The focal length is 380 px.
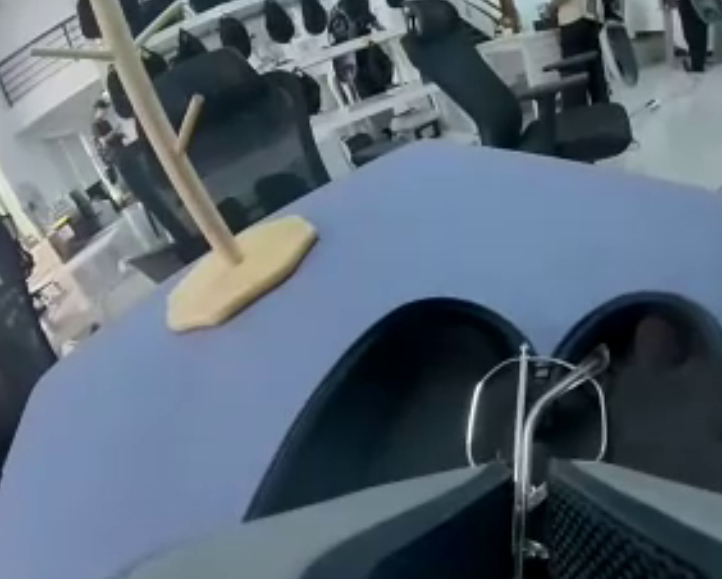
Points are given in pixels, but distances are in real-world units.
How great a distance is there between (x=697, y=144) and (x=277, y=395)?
8.531ft

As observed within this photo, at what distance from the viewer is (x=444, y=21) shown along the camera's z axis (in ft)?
4.33

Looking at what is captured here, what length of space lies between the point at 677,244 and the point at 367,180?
14.88 inches

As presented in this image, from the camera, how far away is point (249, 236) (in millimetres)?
454

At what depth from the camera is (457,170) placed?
0.39 m

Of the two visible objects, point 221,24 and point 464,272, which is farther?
point 221,24

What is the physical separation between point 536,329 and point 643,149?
8.136 feet

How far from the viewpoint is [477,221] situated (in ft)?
0.95

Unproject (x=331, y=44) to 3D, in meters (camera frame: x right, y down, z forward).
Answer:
(-0.272, -1.449, 2.225)

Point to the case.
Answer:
(398, 385)

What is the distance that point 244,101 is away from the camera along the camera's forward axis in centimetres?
105.8

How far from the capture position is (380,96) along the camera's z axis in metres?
2.55

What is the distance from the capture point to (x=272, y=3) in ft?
6.33

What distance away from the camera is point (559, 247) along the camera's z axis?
217mm

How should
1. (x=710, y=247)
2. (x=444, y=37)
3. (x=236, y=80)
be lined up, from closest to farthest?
1. (x=710, y=247)
2. (x=236, y=80)
3. (x=444, y=37)

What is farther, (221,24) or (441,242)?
(221,24)

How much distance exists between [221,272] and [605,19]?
2655mm

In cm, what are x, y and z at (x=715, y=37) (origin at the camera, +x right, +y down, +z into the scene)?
(356.0, -291.6, 250.1)
